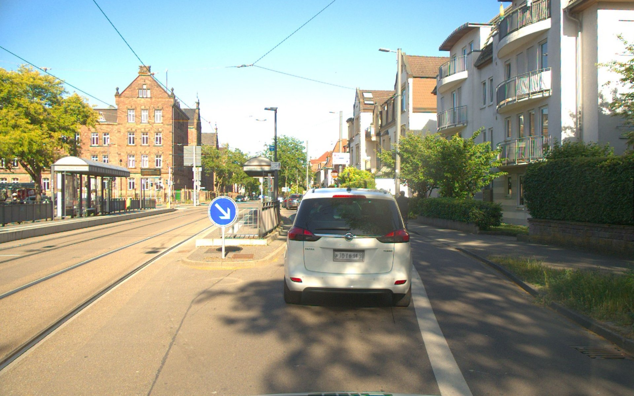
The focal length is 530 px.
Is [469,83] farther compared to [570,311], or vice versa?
[469,83]

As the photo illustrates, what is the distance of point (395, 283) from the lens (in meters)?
6.88

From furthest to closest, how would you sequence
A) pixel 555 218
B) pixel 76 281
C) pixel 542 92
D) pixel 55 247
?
pixel 542 92
pixel 55 247
pixel 555 218
pixel 76 281

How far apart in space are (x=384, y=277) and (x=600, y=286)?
2966mm

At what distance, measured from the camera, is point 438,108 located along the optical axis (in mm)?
38157

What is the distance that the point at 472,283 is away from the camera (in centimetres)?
956

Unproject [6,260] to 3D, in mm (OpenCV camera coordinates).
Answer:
(-7721, 1528, 13021)

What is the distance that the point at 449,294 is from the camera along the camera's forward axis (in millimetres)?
8591

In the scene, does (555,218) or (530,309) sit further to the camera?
(555,218)

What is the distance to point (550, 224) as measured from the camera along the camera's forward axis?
15307 millimetres

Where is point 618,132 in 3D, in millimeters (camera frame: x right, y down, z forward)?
(11624, -2332, 20883)

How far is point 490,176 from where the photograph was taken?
26166mm

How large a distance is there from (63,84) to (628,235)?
52.1 metres

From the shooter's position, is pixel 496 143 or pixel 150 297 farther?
pixel 496 143

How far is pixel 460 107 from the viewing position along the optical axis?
111ft

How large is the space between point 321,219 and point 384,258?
0.95 m

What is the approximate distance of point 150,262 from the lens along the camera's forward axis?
12570mm

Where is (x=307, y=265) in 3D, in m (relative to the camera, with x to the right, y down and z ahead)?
(-0.20, 0.88, 6.95)

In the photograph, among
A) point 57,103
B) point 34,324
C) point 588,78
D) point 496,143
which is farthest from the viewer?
point 57,103

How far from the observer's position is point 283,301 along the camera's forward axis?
782 centimetres

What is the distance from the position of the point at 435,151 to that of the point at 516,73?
5.30m

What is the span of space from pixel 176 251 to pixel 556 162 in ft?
35.2

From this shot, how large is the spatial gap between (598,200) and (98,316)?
37.4 ft
